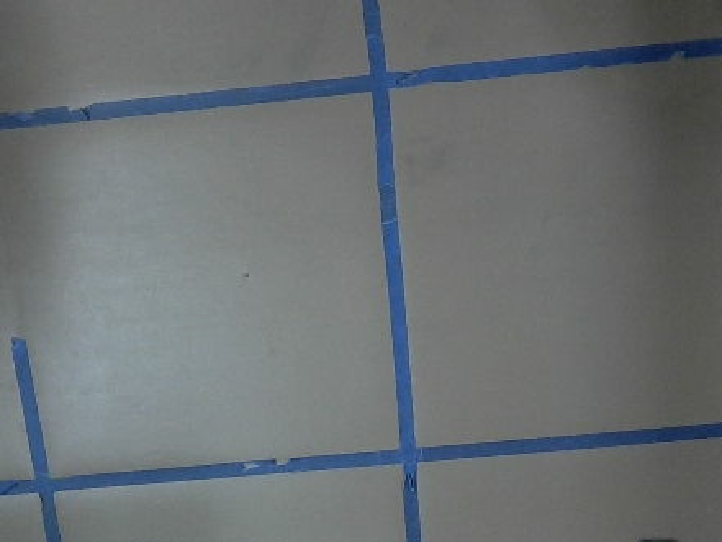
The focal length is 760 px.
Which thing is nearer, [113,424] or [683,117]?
[683,117]

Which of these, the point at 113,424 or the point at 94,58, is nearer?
the point at 94,58

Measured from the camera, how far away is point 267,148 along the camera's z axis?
0.466 metres

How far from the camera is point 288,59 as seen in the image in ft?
1.500

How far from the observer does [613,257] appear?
18.76 inches

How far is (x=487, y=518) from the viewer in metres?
0.507

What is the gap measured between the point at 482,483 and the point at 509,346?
96 millimetres

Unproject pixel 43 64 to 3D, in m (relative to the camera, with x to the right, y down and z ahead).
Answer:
(-0.192, -0.125, 0.459)

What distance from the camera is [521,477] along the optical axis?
1.648ft

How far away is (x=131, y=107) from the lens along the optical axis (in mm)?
462

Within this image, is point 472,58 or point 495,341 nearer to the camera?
point 472,58

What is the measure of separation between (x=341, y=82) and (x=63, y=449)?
0.986ft

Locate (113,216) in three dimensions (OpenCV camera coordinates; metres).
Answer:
(-0.155, -0.034, 0.474)

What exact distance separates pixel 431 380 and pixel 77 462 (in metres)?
0.242

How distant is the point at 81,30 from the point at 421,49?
0.204 m

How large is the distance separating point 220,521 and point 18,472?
0.139 m

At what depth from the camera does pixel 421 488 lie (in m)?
0.504

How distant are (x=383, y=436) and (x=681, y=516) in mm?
206

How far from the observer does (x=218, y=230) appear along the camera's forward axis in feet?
1.558

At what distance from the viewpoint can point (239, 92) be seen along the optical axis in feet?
1.510

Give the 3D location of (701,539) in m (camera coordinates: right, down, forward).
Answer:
(0.227, 0.180, 0.509)
